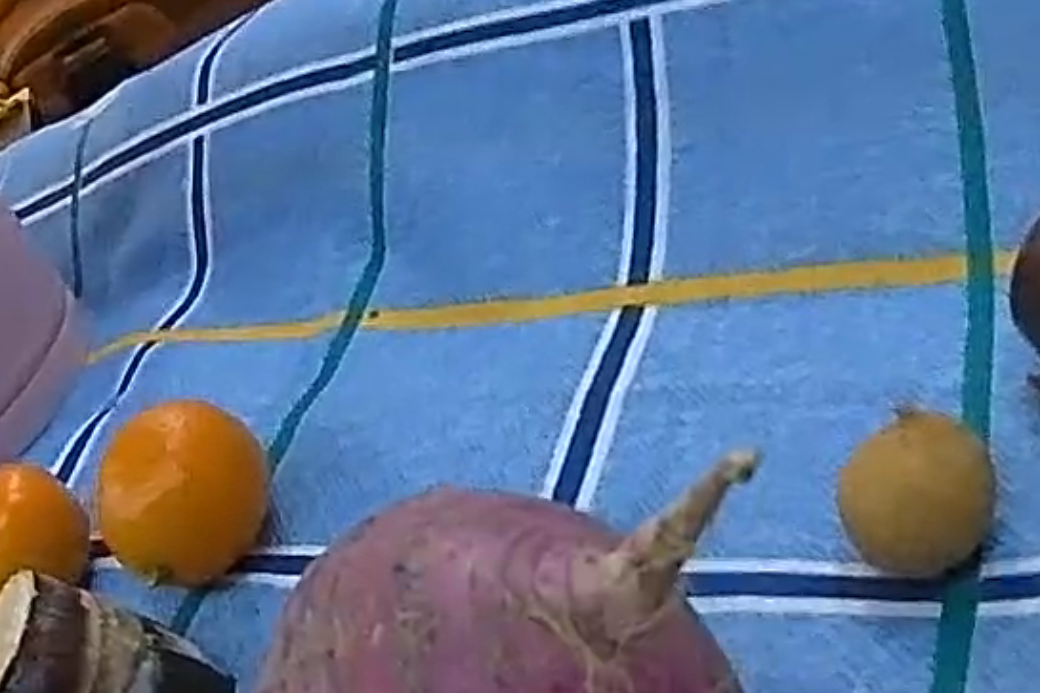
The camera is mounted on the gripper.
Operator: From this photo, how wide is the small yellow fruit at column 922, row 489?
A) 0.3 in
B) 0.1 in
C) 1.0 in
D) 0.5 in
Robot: C)
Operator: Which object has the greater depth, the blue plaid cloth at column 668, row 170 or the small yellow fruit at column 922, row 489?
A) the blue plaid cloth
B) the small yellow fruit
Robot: A)
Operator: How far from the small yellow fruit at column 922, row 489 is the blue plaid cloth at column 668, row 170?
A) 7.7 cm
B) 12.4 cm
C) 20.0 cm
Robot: B)
